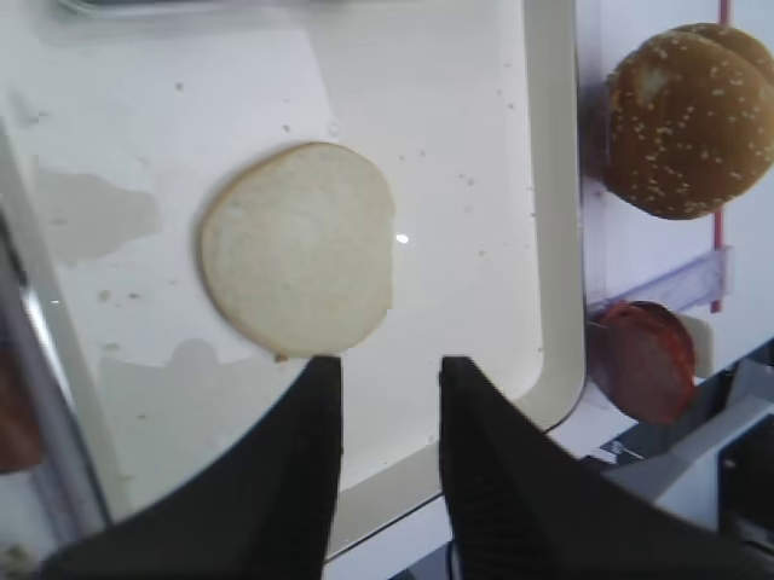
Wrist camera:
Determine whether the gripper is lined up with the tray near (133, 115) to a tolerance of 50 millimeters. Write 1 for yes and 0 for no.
0
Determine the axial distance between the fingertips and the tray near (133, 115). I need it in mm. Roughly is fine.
110
